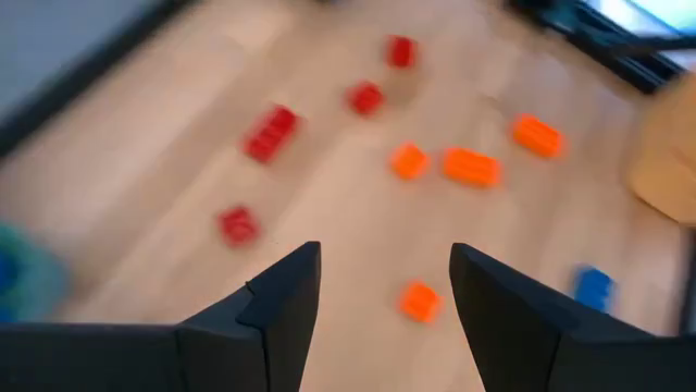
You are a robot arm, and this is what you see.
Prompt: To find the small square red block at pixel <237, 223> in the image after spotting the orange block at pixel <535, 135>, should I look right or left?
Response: left

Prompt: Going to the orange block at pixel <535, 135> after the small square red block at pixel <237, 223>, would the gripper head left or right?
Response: right

